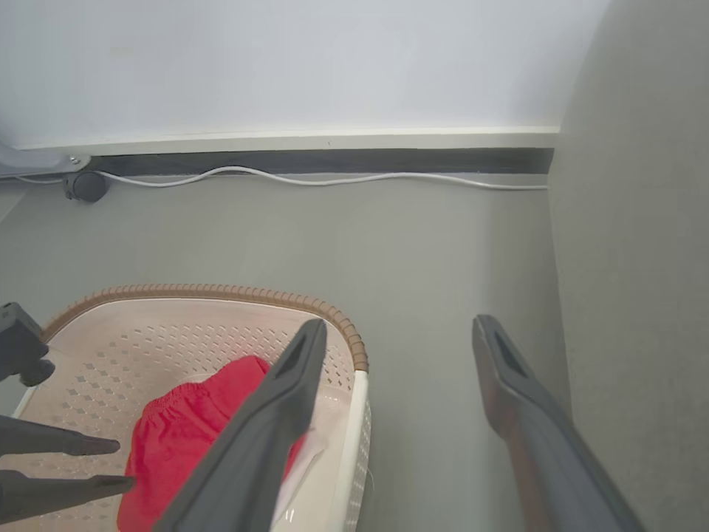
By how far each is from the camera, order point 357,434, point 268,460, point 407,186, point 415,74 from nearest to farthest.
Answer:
point 268,460, point 357,434, point 415,74, point 407,186

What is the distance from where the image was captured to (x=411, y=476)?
33.0 cm

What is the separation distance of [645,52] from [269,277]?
44.3 cm

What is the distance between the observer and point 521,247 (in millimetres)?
445

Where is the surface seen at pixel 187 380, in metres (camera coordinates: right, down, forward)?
(-0.181, 0.125, 0.414)

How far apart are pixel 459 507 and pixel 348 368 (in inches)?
6.62

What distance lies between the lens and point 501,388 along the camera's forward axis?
3.07 inches

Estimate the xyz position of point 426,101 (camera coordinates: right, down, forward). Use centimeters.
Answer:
(9.6, -22.0, 47.7)

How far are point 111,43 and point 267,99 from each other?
0.680ft

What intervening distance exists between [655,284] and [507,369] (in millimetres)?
131

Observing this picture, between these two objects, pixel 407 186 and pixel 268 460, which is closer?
pixel 268 460

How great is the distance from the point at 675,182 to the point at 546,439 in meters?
0.156

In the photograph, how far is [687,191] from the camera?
0.139 metres

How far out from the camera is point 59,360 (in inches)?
12.82

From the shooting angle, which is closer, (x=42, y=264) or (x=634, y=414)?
(x=634, y=414)

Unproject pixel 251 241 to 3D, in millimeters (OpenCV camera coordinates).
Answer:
(-150, -36, 551)

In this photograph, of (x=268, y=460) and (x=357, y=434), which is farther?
(x=357, y=434)

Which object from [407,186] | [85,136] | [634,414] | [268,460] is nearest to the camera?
[268,460]

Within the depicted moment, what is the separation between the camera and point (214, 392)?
36.4 cm

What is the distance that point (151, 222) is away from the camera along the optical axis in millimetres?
621

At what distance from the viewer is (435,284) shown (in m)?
0.441

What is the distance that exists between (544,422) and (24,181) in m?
0.968

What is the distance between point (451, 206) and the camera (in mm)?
509
